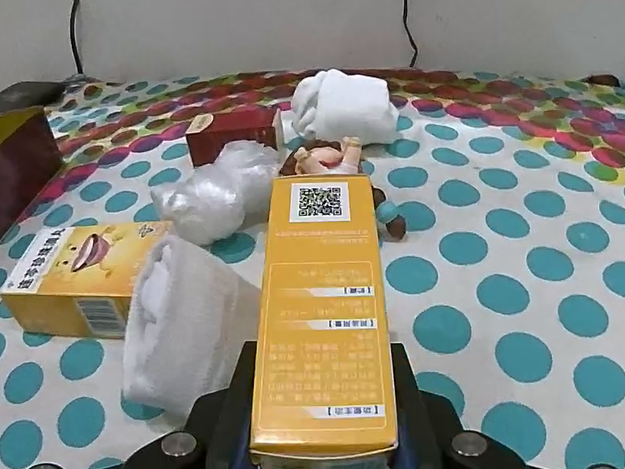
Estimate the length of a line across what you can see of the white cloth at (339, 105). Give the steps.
Physical span ≈ 7.2 cm
Endpoints: (291, 101), (398, 111)
Apparent span = √((398 − 291)² + (111 − 101)²) = 107 px
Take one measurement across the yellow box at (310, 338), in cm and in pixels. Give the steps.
Physical span ≈ 2.9 cm
Endpoints: (258, 338), (388, 338)
Apparent span = 388 − 258 = 130 px
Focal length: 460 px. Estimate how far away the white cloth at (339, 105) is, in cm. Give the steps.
Distance = focal length × physical span / apparent span = 460 × 7.2 / 107 = 31.0 cm
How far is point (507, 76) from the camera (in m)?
0.394
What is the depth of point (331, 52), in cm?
43.4
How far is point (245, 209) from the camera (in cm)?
23.2
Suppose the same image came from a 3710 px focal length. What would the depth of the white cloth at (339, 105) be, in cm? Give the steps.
Distance = focal length × physical span / apparent span = 3710 × 7.2 / 107 = 249.6 cm
